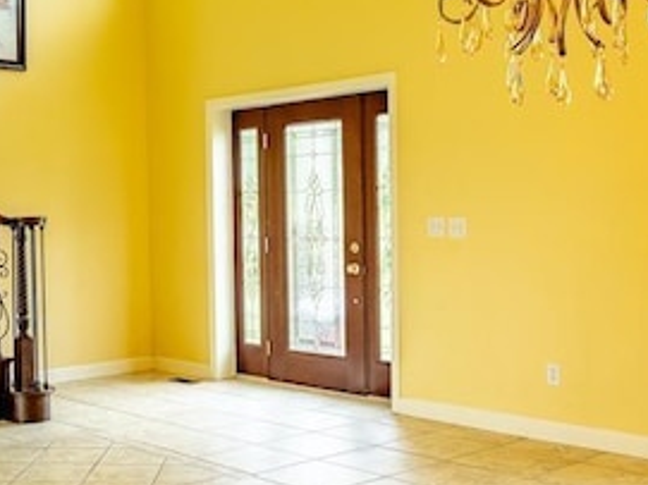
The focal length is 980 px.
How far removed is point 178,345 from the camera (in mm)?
8270

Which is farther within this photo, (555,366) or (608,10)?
(555,366)

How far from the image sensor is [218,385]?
773cm

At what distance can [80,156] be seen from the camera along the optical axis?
25.5 feet

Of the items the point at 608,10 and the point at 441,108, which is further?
the point at 441,108

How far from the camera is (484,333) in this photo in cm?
632

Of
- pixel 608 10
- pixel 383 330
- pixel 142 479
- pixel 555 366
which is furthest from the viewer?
pixel 383 330

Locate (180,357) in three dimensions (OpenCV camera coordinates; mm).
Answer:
(-1222, 976, 8257)

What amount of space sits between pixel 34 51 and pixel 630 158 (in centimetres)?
439

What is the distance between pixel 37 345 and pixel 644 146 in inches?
160

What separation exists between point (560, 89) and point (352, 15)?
3.64m

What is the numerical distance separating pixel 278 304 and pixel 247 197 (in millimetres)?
925

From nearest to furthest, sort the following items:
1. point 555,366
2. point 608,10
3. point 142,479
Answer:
1. point 608,10
2. point 142,479
3. point 555,366

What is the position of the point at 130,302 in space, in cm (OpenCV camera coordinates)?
(-165, 51, 824)

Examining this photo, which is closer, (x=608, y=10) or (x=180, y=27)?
(x=608, y=10)

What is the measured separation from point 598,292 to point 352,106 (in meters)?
2.24

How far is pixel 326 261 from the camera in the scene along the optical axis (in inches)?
293

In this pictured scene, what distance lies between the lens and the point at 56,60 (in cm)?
758

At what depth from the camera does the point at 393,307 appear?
6.78 m

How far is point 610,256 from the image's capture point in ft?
18.9

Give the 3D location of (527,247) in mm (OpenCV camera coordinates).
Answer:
(1192, 29, 6100)

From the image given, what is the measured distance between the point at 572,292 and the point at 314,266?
2.20m

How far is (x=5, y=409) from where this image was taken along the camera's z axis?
20.9 feet
